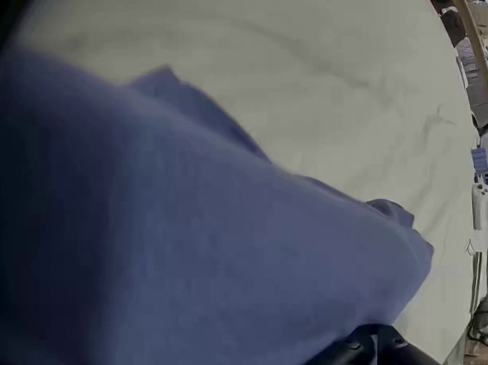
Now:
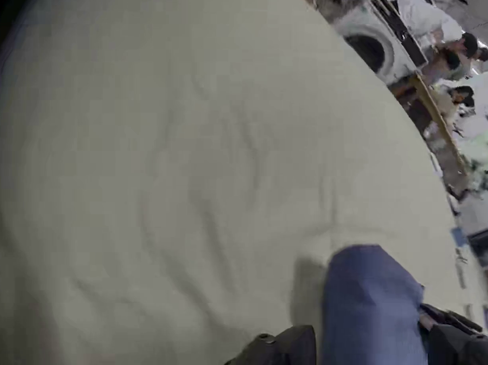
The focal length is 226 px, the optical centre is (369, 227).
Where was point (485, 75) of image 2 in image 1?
out of view
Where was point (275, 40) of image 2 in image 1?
out of view
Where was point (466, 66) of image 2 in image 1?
out of view
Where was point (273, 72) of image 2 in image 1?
out of view
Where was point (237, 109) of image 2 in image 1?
out of view
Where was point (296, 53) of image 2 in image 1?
out of view
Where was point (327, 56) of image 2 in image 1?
out of view
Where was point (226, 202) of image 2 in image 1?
out of view
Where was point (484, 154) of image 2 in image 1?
out of view
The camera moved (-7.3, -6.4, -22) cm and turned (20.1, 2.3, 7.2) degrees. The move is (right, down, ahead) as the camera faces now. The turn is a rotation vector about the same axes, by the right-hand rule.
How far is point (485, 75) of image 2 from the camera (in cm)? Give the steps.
In image 1: out of view, so can't triangulate
Estimated depth ≈ 523.2 cm
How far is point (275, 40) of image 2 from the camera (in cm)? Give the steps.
In image 1: out of view, so can't triangulate
Estimated depth ≈ 23.4 cm
